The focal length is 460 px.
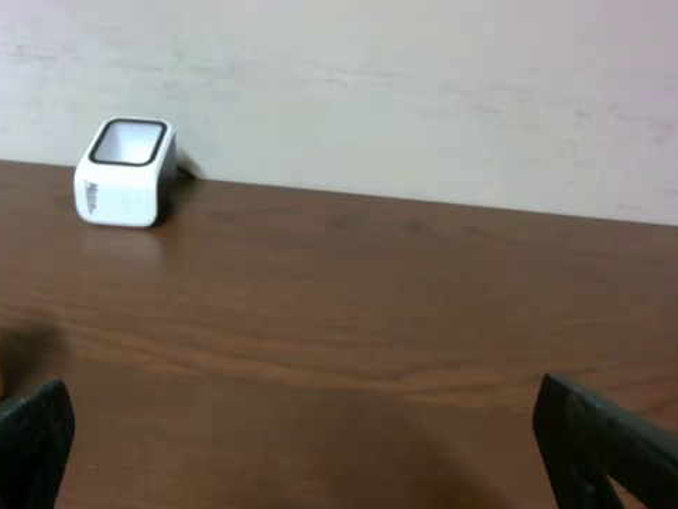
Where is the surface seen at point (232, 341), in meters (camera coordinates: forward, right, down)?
(0.344, -0.082, 0.066)

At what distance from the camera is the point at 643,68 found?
1.770 feet

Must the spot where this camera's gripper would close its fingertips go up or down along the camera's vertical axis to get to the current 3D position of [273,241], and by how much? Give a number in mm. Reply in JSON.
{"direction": "up", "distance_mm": 49}

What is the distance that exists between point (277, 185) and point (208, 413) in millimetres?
378

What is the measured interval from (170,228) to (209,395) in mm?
239

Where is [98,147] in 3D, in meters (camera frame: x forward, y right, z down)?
(0.463, -0.256, -0.113)

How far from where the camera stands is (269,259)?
450 mm

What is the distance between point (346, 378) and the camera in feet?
1.076

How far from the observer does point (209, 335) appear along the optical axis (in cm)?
34.7

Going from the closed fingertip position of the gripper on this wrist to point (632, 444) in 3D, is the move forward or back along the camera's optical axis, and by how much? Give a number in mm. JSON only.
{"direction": "back", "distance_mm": 21}

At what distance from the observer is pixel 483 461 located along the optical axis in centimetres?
28.4

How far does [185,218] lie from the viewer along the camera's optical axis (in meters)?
0.503

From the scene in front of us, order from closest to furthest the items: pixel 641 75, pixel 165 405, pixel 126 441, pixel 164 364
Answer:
1. pixel 126 441
2. pixel 165 405
3. pixel 164 364
4. pixel 641 75

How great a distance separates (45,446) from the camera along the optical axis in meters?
0.079

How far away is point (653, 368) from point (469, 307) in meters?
0.142

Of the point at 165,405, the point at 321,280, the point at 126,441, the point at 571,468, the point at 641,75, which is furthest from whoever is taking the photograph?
the point at 641,75

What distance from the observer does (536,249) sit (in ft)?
1.742

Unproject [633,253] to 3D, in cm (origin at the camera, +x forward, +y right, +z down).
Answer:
(55.0, 33.4, -0.1)

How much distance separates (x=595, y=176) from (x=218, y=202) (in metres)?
0.472

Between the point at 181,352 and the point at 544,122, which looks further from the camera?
the point at 544,122

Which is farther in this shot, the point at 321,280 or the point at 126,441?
the point at 321,280

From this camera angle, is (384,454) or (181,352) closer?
(384,454)

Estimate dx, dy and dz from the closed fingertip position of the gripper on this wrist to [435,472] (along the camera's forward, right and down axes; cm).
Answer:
(17.8, 6.4, 9.3)

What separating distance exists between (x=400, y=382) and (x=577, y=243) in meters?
0.339

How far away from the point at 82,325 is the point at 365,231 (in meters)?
0.306

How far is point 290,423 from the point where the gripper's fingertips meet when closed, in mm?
208

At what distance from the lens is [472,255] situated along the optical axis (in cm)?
50.5
